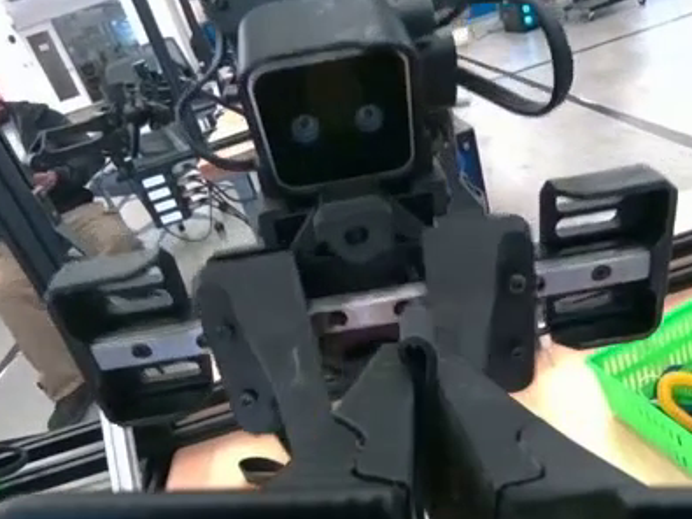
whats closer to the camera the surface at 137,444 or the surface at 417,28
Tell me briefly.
That would be the surface at 417,28.
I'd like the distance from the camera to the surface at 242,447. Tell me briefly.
Maybe 57 centimetres.
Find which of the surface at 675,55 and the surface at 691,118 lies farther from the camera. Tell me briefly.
It would be the surface at 675,55.
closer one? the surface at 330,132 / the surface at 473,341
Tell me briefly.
The surface at 473,341 is nearer the lens.
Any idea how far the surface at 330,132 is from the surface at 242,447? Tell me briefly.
Somewhere around 48 centimetres.
